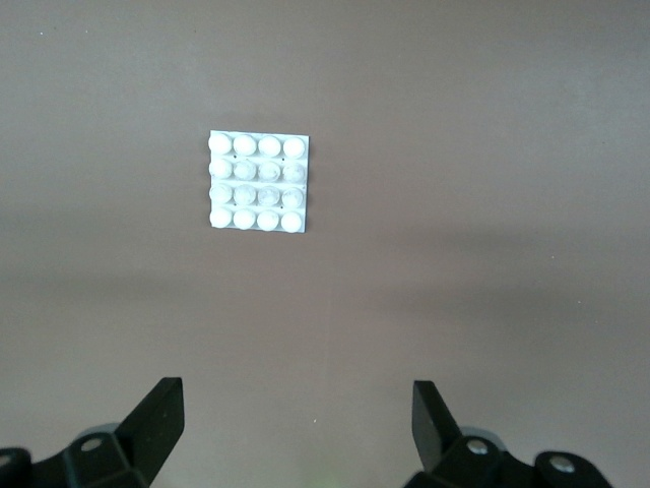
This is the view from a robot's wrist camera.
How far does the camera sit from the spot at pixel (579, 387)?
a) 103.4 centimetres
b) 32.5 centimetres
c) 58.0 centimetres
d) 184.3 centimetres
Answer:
c
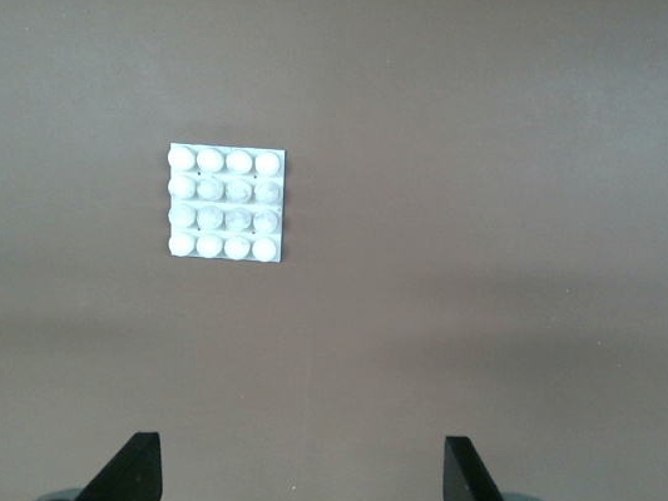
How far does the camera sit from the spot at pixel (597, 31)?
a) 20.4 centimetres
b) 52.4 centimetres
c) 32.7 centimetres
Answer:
b
